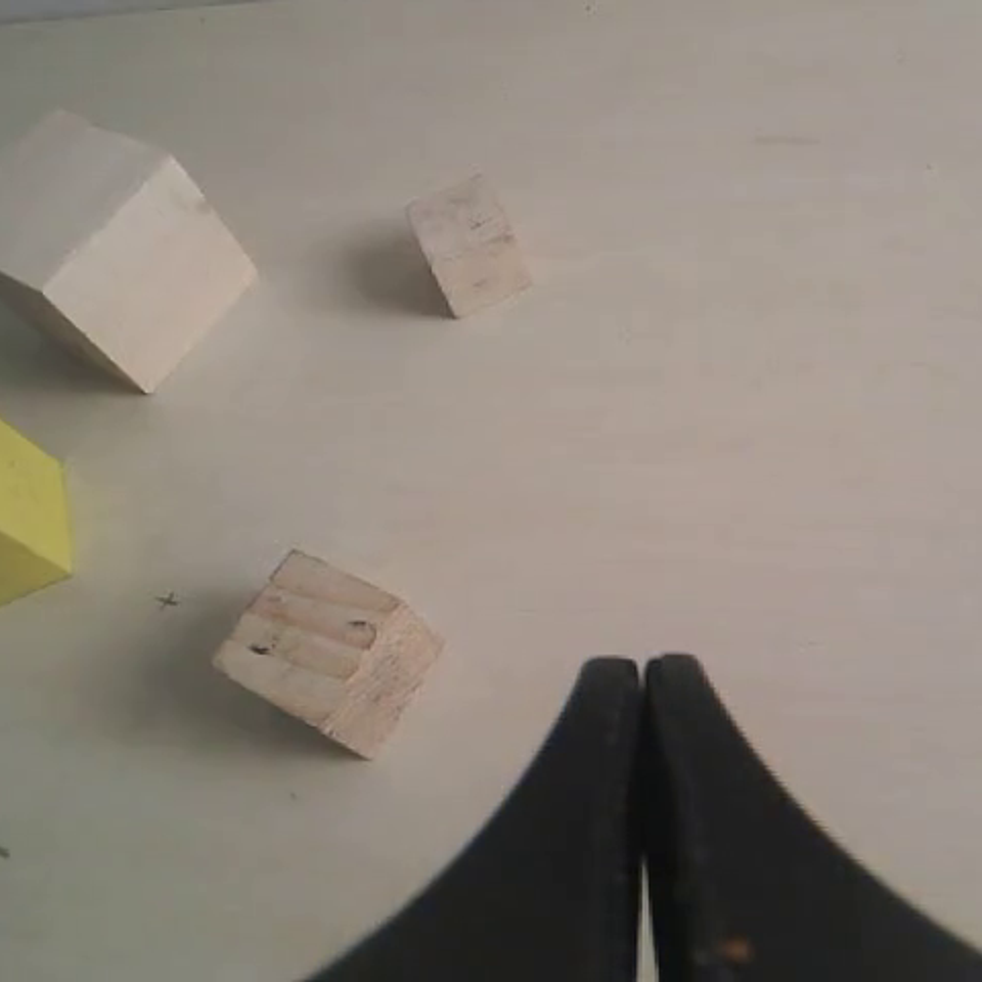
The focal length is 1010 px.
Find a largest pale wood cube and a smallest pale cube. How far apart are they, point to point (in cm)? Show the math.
Largest pale wood cube: pixel (111, 244), depth ≈ 43.0 cm
Smallest pale cube: pixel (471, 244), depth ≈ 44.3 cm
Offset in the image plane ≈ 15.0 cm
Depth offset = 44.3 − 43.0 = 1.3 cm
Straight-line distance = √(offset in the image plane² + depth offset²) = √(15.0² + 1.3²) = 15.1 cm
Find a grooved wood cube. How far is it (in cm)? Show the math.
Pixel: (330, 647)
Edge pixels: (254, 602), (413, 698)
Size in the image = √((413 − 254)² + (698 − 602)²) = 186 px
Real size ≈ 6.9 cm
Depth = focal length × real size ÷ size in the image = 1010 × 6.9 ÷ 186 = 37.5 cm
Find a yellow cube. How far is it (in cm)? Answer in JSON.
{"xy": [15, 537], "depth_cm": 40.4}
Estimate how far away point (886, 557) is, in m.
0.38
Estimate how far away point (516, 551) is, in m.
0.41
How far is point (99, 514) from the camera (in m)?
0.45
